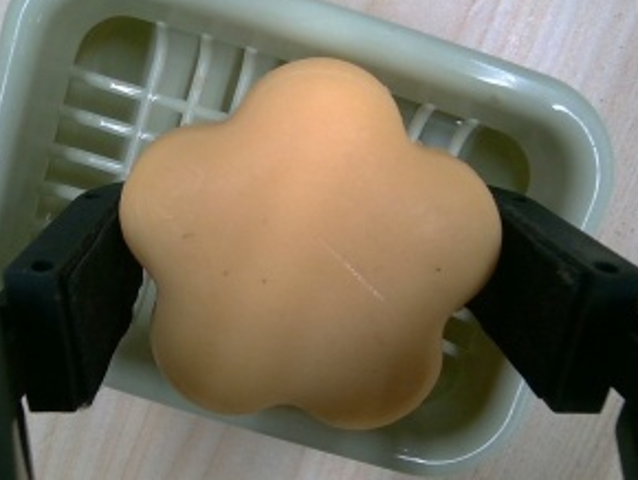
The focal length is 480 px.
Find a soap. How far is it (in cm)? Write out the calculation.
Pixel: (313, 232)
Edges: (176, 388), (412, 141)
Size in pixels = sqrt((412 - 176)**2 + (388 - 141)**2) = 342 px
Actual size ~ 5.6 cm
Depth = focal length * actual size / size in pixels = 480 * 5.6 / 342 = 7.9 cm
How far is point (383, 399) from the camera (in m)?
0.077
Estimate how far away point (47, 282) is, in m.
0.066
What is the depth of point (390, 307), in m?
0.075
